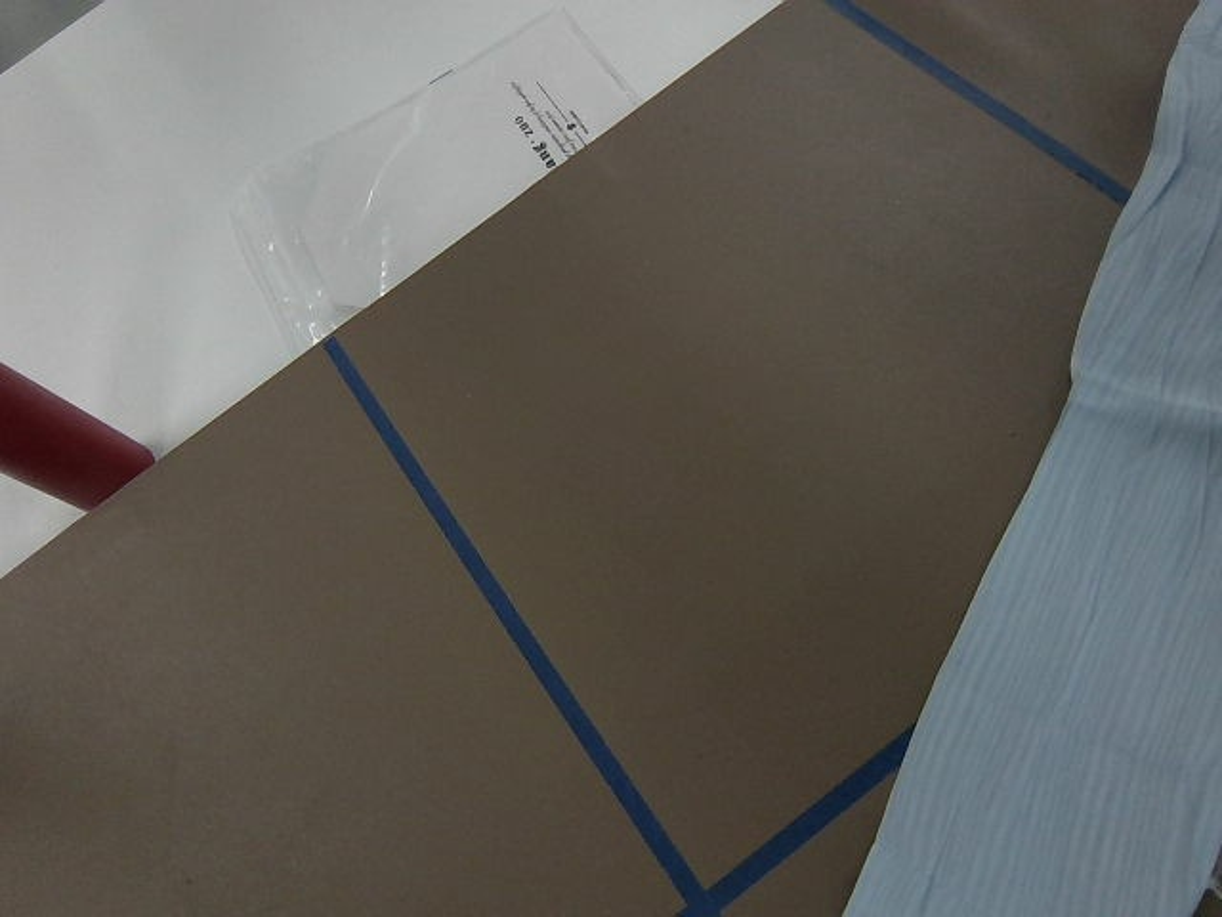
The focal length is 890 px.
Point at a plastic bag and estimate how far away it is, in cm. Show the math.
Position in the image: (337, 220)
Opposite edges: (256, 280), (588, 38)
Size in pixels = √((588 − 256)² + (280 − 38)²) = 411 px
Physical size ≈ 35.2 cm
Distance = focal length × physical size / size in pixels = 890 × 35.2 / 411 = 76.2 cm
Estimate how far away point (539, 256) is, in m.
0.556
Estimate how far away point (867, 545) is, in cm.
43.7
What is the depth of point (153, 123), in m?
0.866
